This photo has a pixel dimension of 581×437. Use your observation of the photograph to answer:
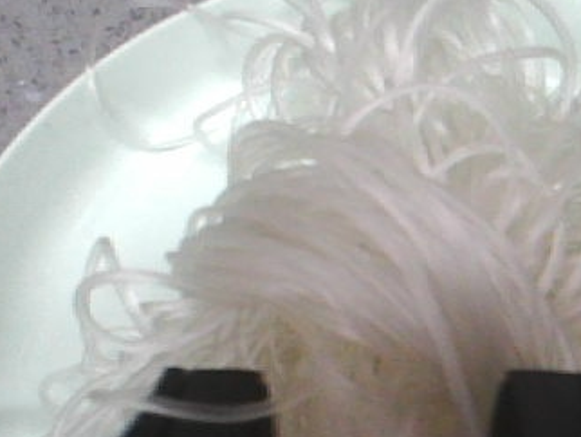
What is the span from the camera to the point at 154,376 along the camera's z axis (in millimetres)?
156

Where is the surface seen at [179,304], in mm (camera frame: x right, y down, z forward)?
(-19, 15, 153)

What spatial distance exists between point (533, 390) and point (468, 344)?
25 millimetres

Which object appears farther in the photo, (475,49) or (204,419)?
(475,49)

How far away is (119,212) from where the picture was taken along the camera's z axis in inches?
7.55

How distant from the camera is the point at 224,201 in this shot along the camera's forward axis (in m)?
0.153

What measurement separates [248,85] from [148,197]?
0.032m

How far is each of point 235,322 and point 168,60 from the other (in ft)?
0.240

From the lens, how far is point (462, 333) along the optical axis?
0.431ft

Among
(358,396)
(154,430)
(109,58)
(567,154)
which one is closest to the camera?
(154,430)

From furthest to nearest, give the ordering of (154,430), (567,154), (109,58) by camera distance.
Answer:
1. (109,58)
2. (567,154)
3. (154,430)

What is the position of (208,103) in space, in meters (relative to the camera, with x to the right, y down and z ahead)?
(-0.018, -0.025, 0.199)

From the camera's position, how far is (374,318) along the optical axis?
0.435 feet

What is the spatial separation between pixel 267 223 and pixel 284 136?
0.023 meters

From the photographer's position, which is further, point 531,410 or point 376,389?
point 376,389

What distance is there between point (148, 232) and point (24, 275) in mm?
26

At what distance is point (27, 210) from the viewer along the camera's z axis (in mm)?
184

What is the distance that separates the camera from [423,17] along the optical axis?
0.174 m

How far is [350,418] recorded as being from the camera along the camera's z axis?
0.419 feet

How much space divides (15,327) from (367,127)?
79 mm

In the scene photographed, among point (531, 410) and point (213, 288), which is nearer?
point (531, 410)

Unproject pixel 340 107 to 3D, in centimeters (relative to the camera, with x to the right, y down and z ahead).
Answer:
(1.0, -2.1, 17.0)

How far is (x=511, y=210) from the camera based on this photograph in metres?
0.148
